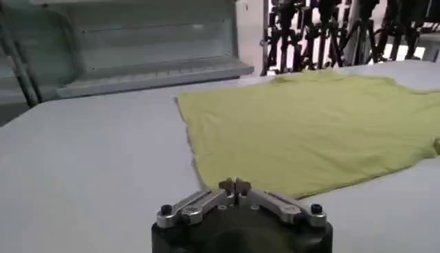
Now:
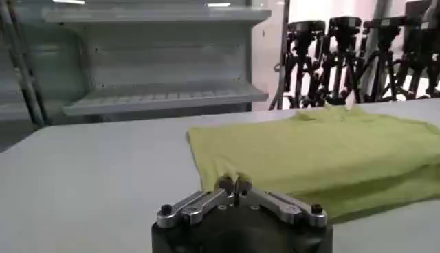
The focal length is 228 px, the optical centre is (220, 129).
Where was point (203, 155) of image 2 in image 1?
[191, 113]
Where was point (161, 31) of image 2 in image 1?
[146, 10]
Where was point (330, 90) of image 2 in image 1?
[314, 62]
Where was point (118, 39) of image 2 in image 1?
[104, 20]
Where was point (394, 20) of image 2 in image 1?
out of view
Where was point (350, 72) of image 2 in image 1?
[333, 43]
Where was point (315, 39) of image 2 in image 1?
[297, 11]
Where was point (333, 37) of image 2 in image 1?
[316, 9]
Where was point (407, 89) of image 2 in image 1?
[387, 56]
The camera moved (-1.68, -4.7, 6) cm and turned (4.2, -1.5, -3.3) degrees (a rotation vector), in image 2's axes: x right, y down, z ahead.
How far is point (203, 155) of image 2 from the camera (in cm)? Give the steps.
Match in image 1: (191, 113)
Lens distortion: small
Without the rotation = (191, 113) rotated by (-4.2, 1.5, 3.3) degrees = (198, 128)
Shift in y = 128 - 155 = -27 px
Pixels from centre = 128 - 129 = -1 px
Depth = (focal length * move down - pixels from centre * move ahead) / shift = (228 * (-4.7) - (-1) * 6) / (-27) = (-1071.6 - (-6)) / (-27) = -1065.6 / (-27) = 39.5 cm
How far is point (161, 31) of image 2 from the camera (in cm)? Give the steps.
Match in image 1: (146, 10)
Lens distortion: small
Without the rotation = (146, 10) rotated by (-4.2, 1.5, 3.3) degrees = (161, 28)
Shift in y = 28 - 31 = -3 px, too small to triangulate
Depth by eye: about 123.8 cm
